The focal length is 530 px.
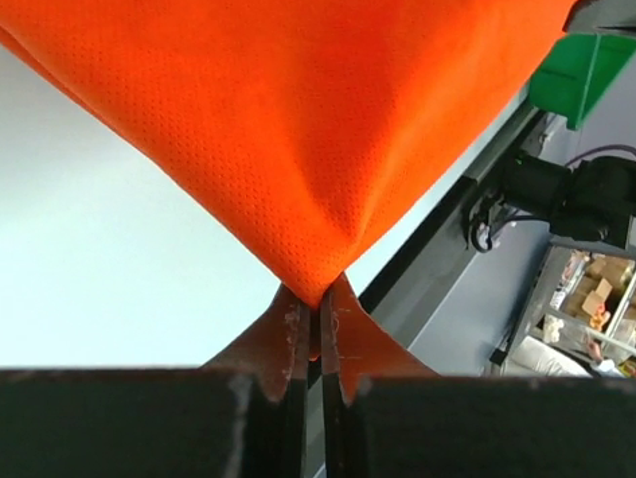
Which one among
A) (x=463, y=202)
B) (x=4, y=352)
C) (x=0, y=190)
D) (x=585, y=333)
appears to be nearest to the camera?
(x=0, y=190)

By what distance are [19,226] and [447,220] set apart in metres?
0.408

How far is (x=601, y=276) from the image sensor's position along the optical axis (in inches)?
161.78

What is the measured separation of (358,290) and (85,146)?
277 millimetres

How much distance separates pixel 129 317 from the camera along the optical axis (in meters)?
0.254

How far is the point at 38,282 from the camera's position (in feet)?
0.686

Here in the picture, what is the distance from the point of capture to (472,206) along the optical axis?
0.551 meters

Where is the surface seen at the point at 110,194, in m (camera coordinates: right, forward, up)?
(-0.086, 0.219, 0.019)

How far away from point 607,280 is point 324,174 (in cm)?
457.6

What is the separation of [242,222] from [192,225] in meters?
0.155

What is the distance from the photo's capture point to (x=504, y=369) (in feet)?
3.246

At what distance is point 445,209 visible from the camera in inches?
20.51

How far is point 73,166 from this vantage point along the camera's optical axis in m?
0.201

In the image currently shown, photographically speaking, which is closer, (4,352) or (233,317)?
(4,352)

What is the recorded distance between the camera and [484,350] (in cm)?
90.8

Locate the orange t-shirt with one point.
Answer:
(292, 63)

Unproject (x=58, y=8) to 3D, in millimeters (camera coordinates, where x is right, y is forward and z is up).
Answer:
(-61, 121, 54)

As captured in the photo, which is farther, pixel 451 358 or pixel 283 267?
pixel 451 358
